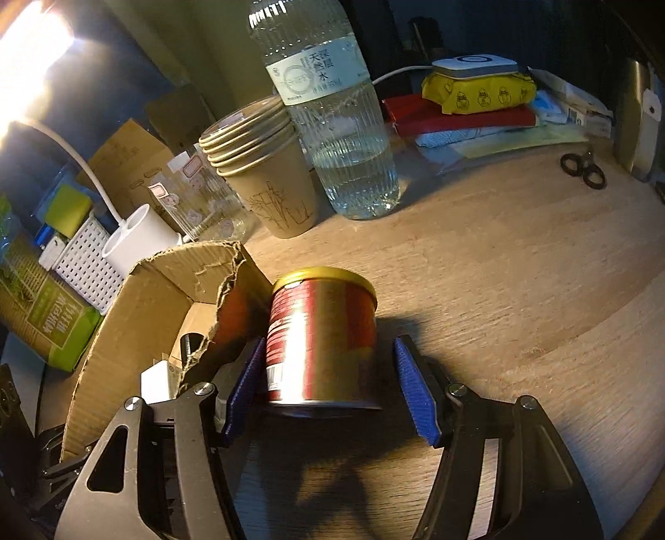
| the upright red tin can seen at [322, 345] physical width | 2 inches |
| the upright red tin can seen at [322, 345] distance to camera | 4 inches |
